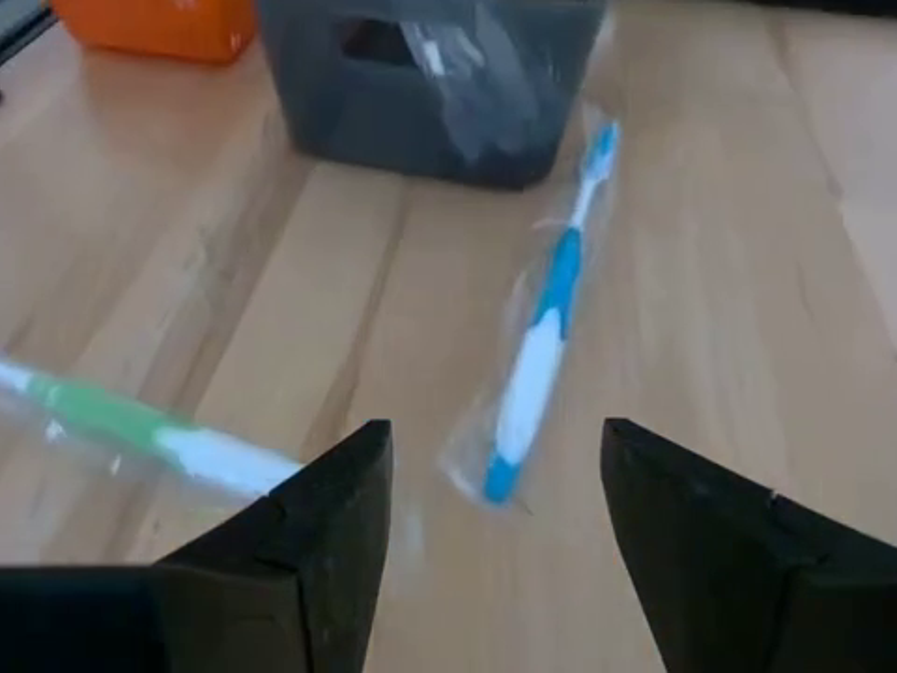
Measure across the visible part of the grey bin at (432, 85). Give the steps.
Real size ≈ 12.4 cm
Edges: (279, 95), (578, 95)
Size in pixels = 578 - 279 = 299 px
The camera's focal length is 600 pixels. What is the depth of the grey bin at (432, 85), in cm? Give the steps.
Depth = focal length × real size / size in pixels = 600 × 12.4 / 299 = 24.9 cm
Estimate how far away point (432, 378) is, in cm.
20.0
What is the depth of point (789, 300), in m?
0.231
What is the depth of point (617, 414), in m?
0.194
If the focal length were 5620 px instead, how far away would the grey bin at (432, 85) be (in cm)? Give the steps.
Depth = focal length × real size / size in pixels = 5620 × 12.4 / 299 = 233.1 cm
